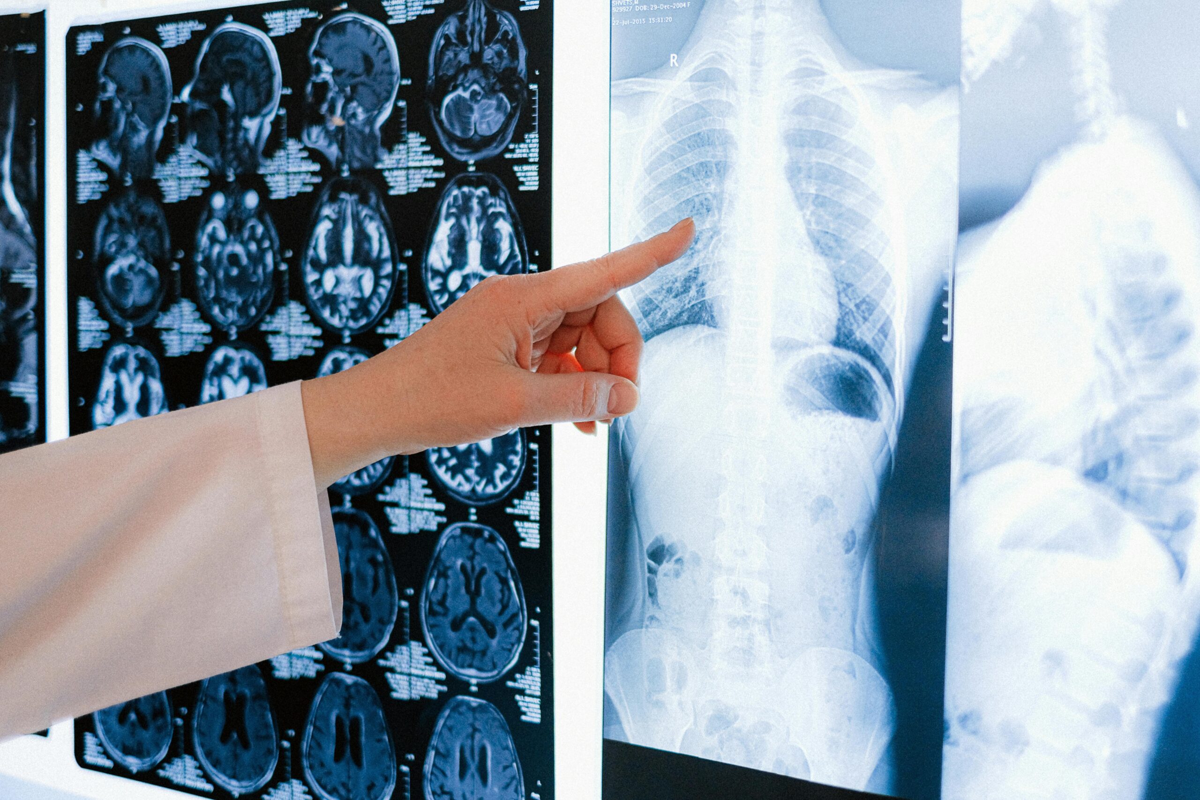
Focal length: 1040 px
### What is the true length of the lab coat cuff, not its size in pixels in mm? No need to be exact.
about 135 mm

